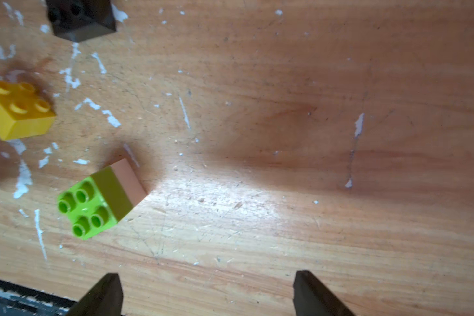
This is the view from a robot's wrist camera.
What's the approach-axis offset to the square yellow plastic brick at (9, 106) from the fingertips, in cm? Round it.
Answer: Roughly 8 cm.
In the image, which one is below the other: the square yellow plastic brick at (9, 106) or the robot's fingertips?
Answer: In the image, the robot's fingertips are below the square yellow plastic brick at (9, 106).
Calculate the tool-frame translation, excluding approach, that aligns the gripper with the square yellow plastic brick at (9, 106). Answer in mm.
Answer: It's 130 mm left and 53 mm up.
